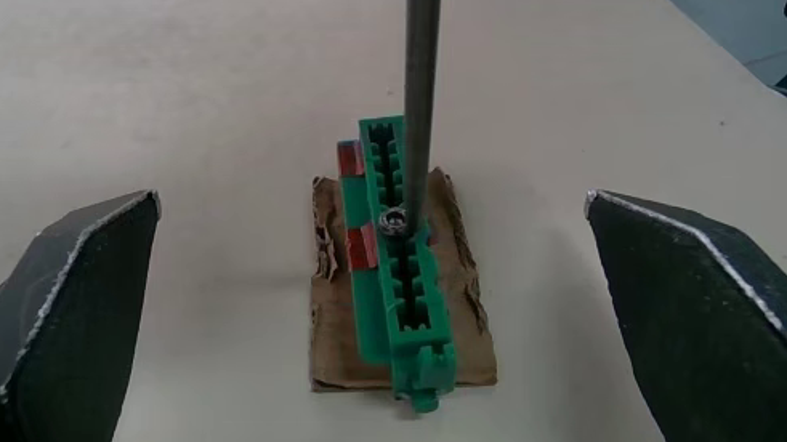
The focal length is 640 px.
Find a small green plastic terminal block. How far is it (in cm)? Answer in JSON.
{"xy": [401, 317], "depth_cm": 9.2}
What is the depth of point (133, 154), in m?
0.133
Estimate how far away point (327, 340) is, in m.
0.102
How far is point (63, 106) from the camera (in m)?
0.144
